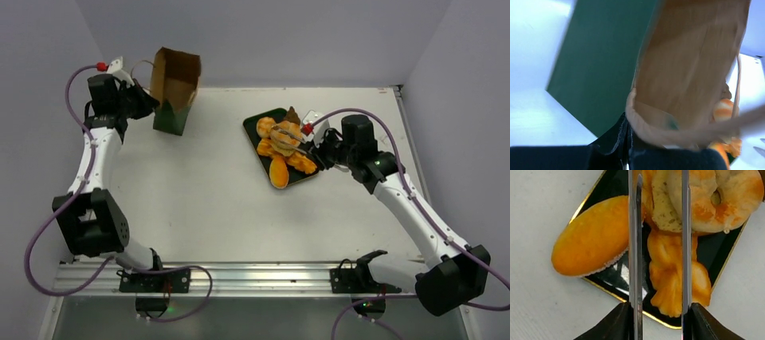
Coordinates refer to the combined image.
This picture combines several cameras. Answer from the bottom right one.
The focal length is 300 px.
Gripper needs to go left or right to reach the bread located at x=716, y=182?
Right.
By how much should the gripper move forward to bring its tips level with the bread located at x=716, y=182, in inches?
~6.7 inches.
